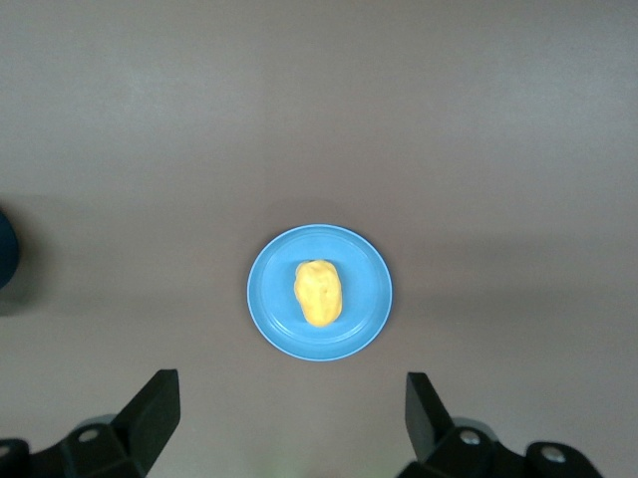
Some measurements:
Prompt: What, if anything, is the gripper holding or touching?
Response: The gripper is not holding or touching anything.

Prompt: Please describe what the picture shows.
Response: The picture shows a yellow, lumpy, oblong item on a round blue plate on a plain grey surface, with two black gripper fingers at the bottom and part of a dark blue object at the left edge.

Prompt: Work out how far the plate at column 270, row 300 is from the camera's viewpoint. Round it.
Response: 55 cm.

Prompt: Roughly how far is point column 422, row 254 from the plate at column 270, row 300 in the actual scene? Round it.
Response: 22 cm.

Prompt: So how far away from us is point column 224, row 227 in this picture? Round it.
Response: 53 cm.

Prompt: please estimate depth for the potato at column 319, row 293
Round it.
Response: 49 cm.

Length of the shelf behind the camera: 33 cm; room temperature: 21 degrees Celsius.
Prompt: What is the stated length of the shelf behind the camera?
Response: The stated length of the shelf is 33 cm.

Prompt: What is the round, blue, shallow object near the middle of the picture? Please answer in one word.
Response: Plate

